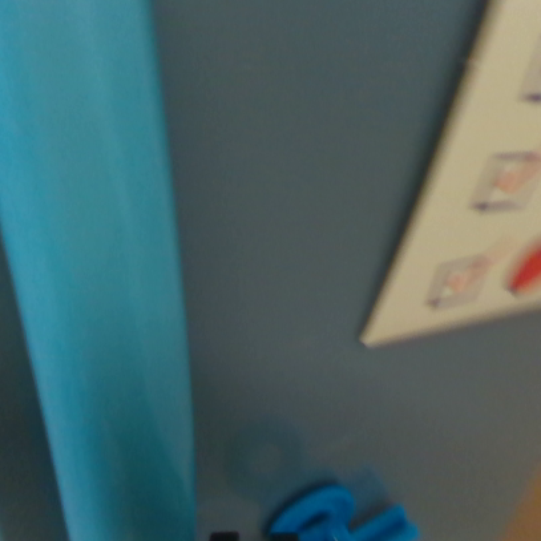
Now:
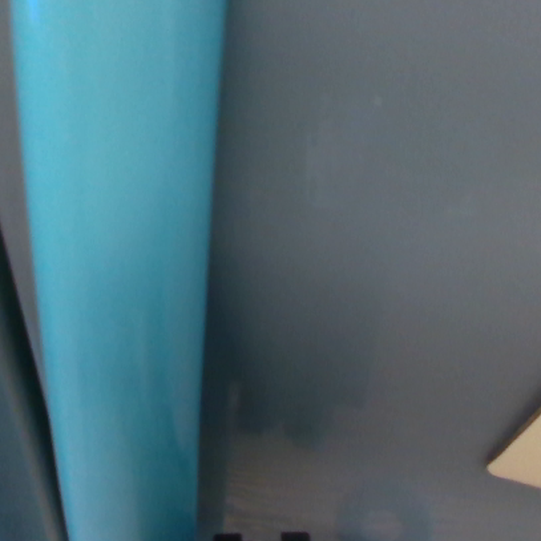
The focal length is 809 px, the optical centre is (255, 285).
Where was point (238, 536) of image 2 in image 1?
on the gripper
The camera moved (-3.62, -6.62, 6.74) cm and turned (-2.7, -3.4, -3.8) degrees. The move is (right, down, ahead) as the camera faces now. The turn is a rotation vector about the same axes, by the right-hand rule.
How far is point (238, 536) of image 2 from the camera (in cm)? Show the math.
Same point in image 1: it moves with the camera, so can't triangulate
Depth by eye ~ 14.8 cm
